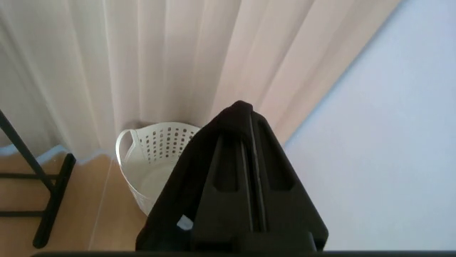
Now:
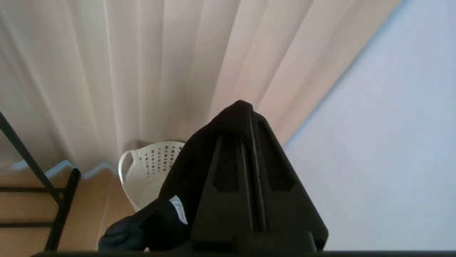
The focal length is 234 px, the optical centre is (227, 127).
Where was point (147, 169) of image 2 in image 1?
[148, 154]
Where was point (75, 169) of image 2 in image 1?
[70, 154]
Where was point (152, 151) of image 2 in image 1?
[154, 133]
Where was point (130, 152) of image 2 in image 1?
[128, 131]
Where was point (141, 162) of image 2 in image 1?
[141, 145]
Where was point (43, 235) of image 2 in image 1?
[33, 224]
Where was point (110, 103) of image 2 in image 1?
[105, 71]
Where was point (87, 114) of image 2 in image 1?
[81, 89]
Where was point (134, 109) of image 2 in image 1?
[133, 81]
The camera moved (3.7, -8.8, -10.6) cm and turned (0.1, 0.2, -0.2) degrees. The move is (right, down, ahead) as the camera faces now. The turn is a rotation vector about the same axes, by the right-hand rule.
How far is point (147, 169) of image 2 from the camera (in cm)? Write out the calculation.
Same point in image 1: (148, 154)
Lens distortion: small
Without the rotation = (148, 154) rotated by (-0.1, -0.2, 0.2) degrees = (147, 154)
Shift in y = 154 - 169 = -15 px
Pixels from centre = 154 - 127 = 27 px
Depth = (focal length × move down - pixels from centre × move ahead) / shift = (234 × (-8.8) - 27 × (-10.6)) / (-15) = (-2059.2 - (-286.2)) / (-15) = -1773 / (-15) = 118.2 cm
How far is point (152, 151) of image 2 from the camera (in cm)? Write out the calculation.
Same point in image 1: (154, 133)
Lens distortion: small
Without the rotation = (154, 133) rotated by (-0.1, -0.2, 0.2) degrees = (153, 133)
Shift in y = 133 - 151 = -18 px
Pixels from centre = 133 - 127 = 6 px
Depth = (focal length × move down - pixels from centre × move ahead) / shift = (234 × (-8.8) - 6 × (-10.6)) / (-18) = (-2059.2 - (-63.6)) / (-18) = -1995.6 / (-18) = 110.9 cm
